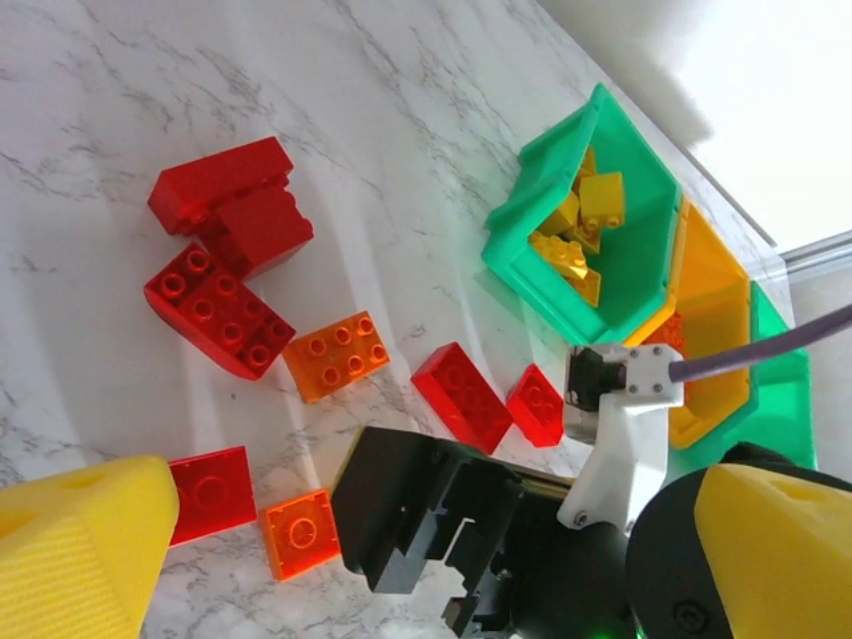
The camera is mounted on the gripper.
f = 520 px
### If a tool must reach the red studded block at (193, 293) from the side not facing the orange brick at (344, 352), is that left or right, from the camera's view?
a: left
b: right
a

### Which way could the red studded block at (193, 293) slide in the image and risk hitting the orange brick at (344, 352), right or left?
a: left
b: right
b

